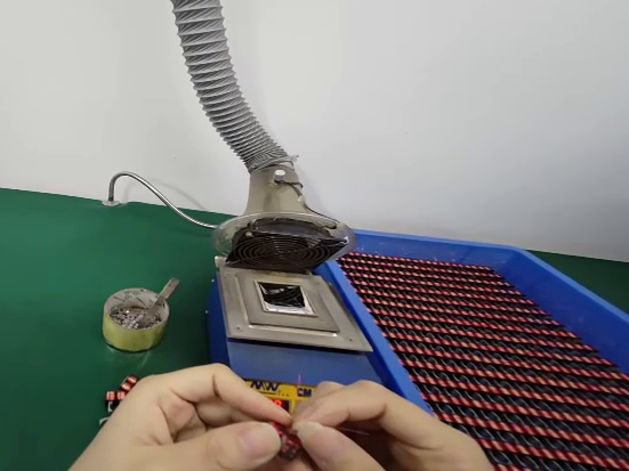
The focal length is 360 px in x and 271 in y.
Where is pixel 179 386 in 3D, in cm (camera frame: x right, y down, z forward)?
(-6.2, 9.6, 17.6)

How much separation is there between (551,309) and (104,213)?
2.610 ft

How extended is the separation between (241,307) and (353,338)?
0.386 ft

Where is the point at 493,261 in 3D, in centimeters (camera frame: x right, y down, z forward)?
(29.1, 5.2, 87.5)

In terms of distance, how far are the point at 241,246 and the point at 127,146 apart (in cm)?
41.2

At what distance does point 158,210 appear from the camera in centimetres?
75.7

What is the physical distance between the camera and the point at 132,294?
1.508ft

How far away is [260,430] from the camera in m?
0.161

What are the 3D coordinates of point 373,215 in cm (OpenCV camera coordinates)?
(11.4, -6.1, 90.5)

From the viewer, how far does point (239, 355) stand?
15.11 inches

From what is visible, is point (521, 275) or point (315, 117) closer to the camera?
point (315, 117)

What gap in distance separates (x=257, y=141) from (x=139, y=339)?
42.4cm

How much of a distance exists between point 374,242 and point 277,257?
0.301 m

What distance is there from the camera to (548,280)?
0.821m

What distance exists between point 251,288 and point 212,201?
1.334 ft

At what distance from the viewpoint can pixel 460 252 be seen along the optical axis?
0.843m

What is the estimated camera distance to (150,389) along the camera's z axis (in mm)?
171

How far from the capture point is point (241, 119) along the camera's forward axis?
0.552 meters

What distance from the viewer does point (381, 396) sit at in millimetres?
187
